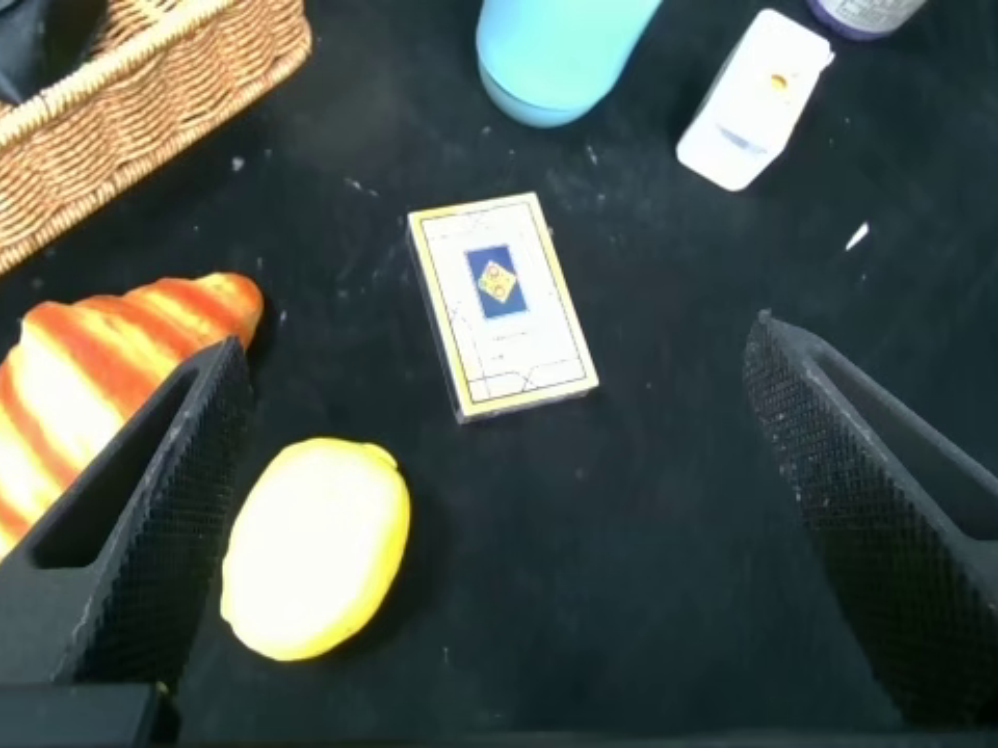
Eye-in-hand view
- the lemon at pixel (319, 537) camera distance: 22.0 centimeters.
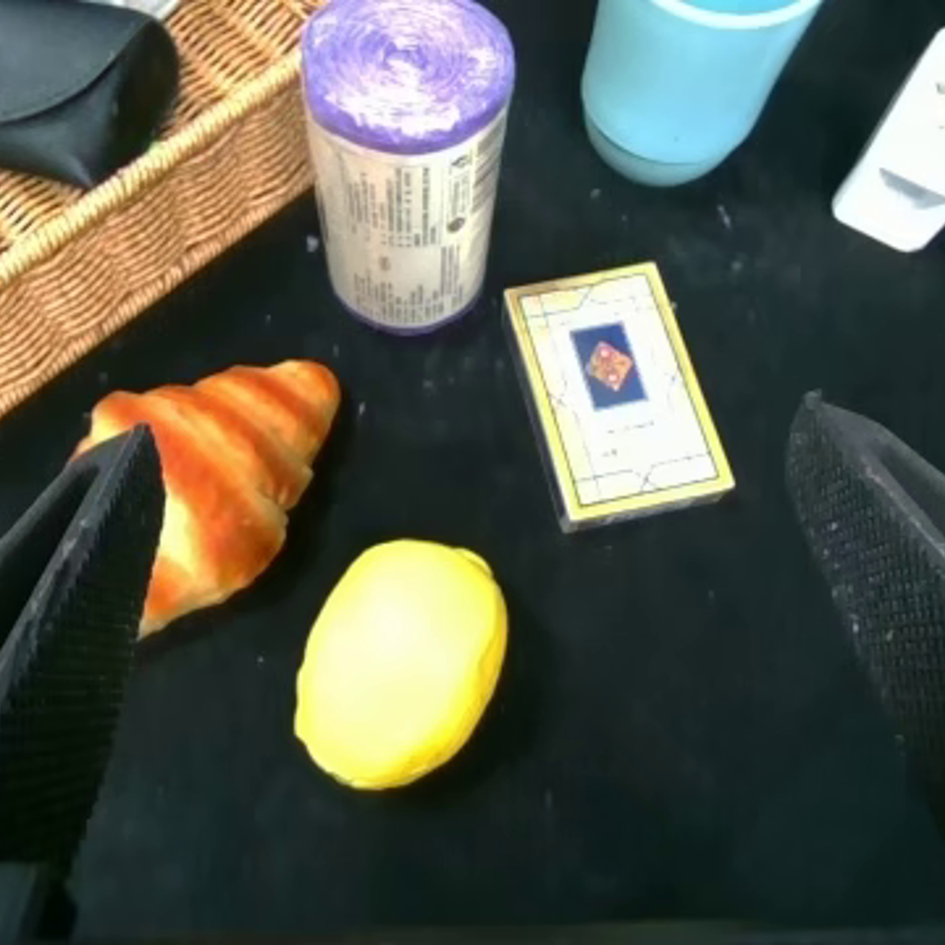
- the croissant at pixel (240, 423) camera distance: 29.2 centimeters.
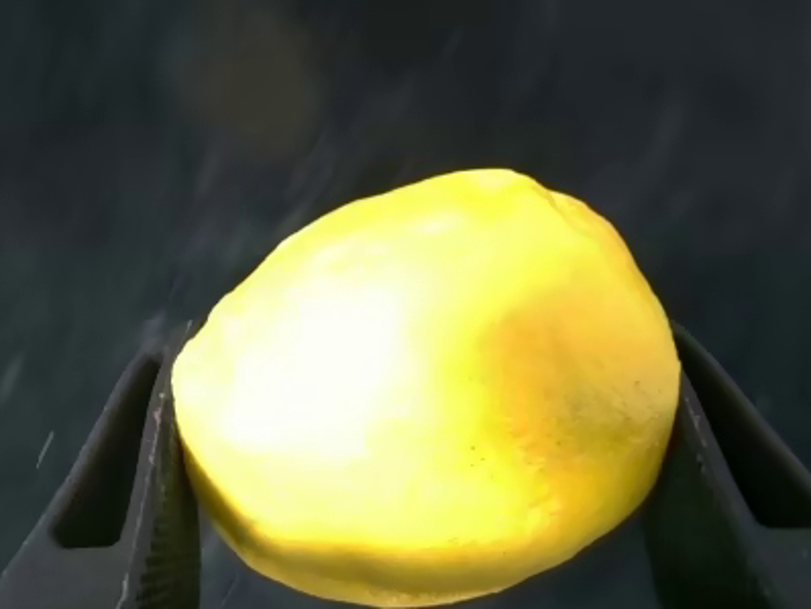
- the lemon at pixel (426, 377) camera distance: 7.9 centimeters.
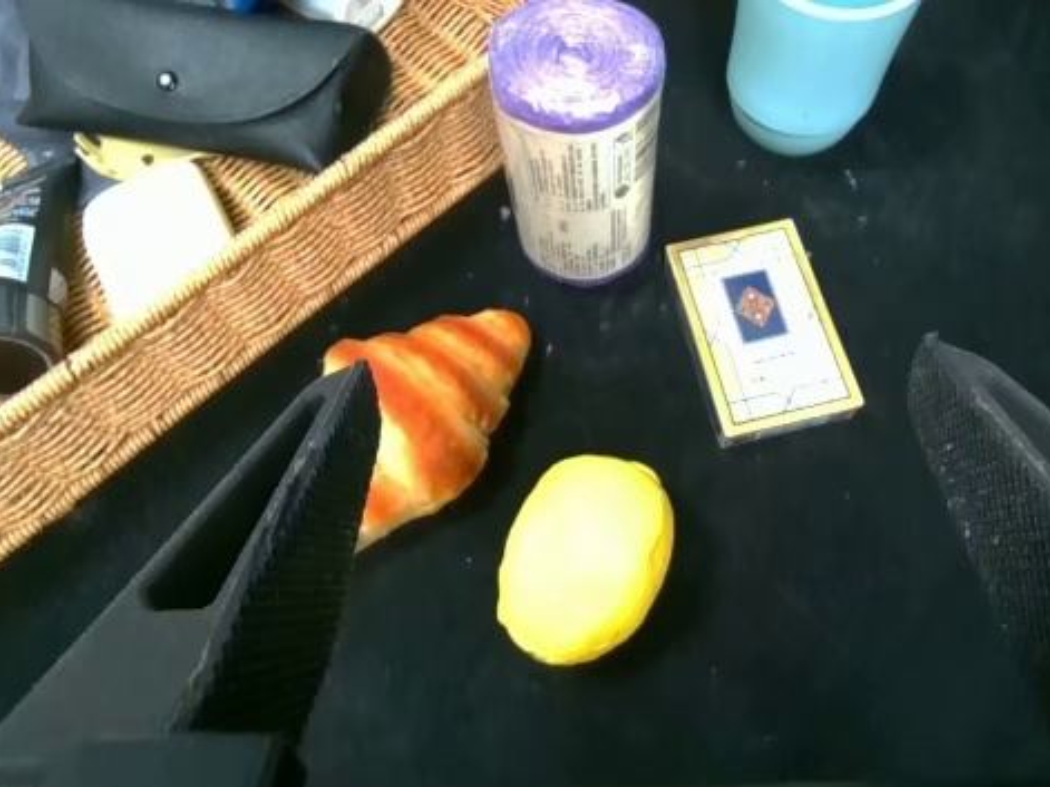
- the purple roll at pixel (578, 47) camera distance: 25.3 centimeters.
